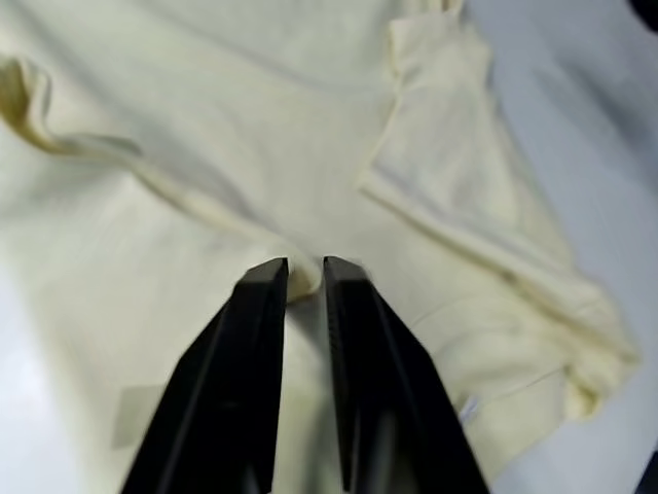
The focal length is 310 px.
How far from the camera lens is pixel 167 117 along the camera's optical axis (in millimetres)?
137

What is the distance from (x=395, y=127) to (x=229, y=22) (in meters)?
0.10

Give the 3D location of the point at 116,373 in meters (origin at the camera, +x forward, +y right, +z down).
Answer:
(0.100, -0.068, 0.035)

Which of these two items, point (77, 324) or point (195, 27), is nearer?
point (77, 324)

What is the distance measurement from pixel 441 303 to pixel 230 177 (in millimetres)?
111

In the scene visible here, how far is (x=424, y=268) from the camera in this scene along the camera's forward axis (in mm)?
150

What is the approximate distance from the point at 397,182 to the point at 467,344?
0.09 m

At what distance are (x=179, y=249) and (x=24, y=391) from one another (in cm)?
6.2

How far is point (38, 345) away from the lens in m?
0.10

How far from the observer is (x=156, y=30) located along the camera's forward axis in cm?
14.6

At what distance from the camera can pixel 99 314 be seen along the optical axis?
0.336ft

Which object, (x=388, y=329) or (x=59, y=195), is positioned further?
(x=59, y=195)

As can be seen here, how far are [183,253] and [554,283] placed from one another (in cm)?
17.5

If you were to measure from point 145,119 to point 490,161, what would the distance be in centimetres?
18.1

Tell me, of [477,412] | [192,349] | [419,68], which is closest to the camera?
[192,349]

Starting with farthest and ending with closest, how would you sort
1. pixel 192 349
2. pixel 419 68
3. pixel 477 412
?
1. pixel 419 68
2. pixel 477 412
3. pixel 192 349

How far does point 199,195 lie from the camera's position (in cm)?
12.3

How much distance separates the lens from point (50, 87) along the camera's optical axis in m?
0.12

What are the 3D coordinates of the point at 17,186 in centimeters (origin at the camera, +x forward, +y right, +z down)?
(10.5, -10.6, -2.6)

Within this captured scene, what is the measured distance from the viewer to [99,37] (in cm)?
13.7

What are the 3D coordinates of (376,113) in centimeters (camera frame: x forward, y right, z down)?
(17.5, 2.7, -8.3)

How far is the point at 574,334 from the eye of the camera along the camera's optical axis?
160mm

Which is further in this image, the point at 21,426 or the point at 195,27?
the point at 195,27
